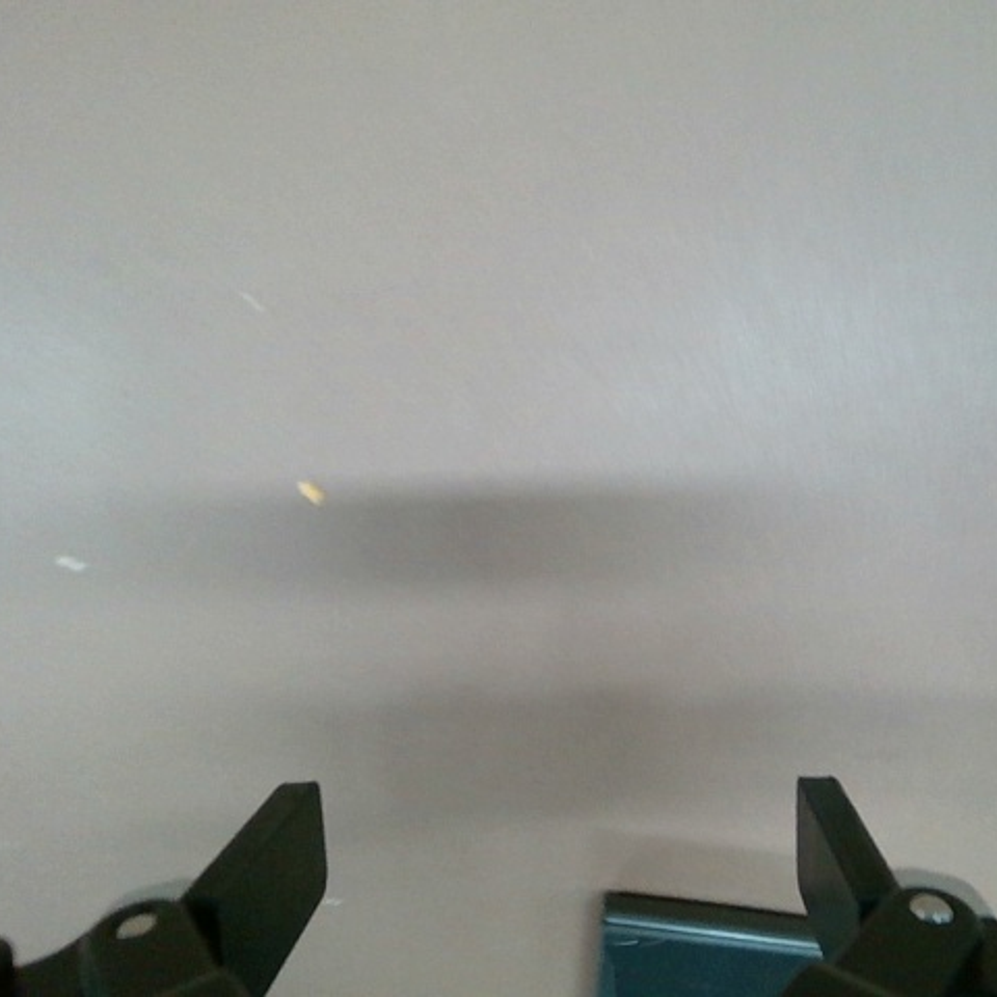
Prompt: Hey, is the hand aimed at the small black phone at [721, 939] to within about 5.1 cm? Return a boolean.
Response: false

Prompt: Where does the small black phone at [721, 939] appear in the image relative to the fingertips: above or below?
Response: below

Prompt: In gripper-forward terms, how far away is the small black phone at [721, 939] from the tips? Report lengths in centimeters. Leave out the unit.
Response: 7.1

